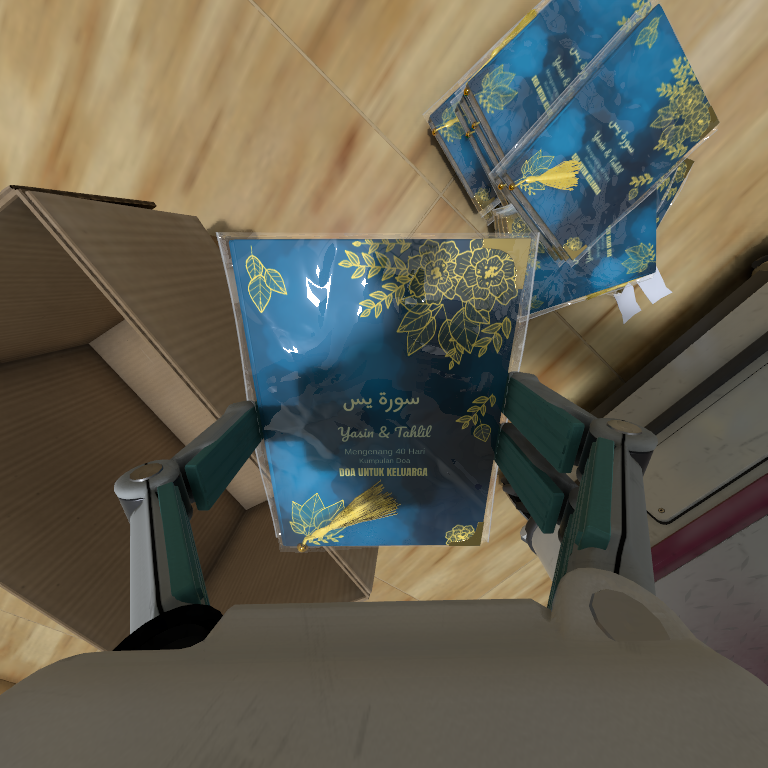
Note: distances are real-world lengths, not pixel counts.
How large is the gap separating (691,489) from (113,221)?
519mm

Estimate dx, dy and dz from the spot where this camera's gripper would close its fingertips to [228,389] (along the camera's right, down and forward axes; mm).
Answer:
(-114, -13, 78)

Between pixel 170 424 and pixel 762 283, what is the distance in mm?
845

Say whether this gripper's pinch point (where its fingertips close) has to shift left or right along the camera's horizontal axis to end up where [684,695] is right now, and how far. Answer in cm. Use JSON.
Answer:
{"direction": "right", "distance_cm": 3.0}

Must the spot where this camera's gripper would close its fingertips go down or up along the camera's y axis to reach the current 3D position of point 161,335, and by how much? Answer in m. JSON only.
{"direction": "up", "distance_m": 0.048}

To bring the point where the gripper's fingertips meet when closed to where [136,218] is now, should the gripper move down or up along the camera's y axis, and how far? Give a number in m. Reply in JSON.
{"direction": "up", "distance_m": 0.134}

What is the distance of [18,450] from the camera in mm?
296

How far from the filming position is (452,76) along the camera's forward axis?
0.313m

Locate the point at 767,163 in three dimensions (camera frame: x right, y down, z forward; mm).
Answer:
(474, -273, 346)

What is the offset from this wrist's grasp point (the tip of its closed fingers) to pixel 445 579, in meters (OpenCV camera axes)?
(0.135, 0.408, 0.479)

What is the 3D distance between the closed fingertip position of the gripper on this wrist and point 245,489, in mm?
487

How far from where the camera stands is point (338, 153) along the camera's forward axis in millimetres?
336

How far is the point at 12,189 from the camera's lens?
0.145 m

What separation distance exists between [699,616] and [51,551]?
25.94 inches

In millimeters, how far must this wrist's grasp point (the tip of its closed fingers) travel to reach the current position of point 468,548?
577

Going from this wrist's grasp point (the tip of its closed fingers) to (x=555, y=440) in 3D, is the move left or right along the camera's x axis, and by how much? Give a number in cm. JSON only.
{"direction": "right", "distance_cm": 5.6}

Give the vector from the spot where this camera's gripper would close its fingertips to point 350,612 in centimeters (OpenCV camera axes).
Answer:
(-0.3, 1.3, -9.2)

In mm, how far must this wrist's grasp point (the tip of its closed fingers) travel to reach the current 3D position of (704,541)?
331

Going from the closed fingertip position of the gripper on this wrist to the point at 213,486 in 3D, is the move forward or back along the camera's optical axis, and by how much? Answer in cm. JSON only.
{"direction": "back", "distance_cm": 3.5}

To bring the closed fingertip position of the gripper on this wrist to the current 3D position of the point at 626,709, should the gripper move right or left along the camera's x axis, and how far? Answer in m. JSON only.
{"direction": "right", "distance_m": 0.024}
